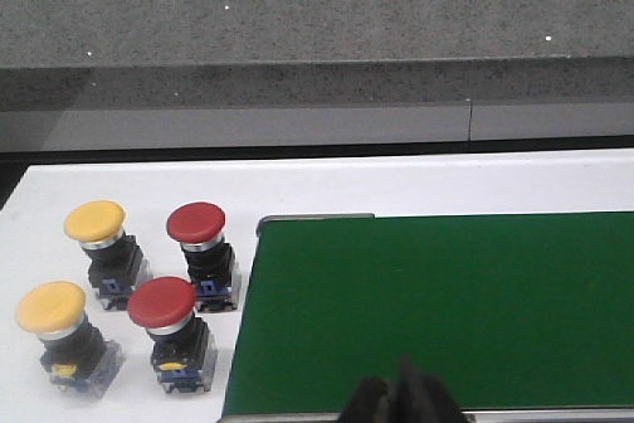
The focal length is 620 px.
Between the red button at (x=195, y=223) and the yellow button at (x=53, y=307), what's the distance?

98mm

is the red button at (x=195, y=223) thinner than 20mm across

No

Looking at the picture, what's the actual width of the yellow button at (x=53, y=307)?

37mm

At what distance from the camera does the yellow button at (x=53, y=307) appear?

360mm

